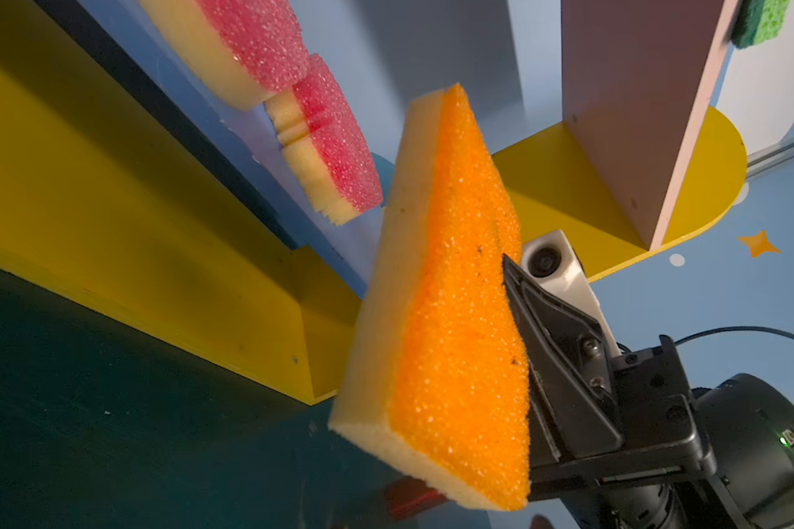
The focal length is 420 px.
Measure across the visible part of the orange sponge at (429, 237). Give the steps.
True span ≈ 11.2 cm
Opposite edges: (429, 95), (429, 483)
Span in pixels = 483 − 95 = 388 px
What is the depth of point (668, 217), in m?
0.378
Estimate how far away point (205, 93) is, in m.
0.170
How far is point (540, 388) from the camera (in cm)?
15.4
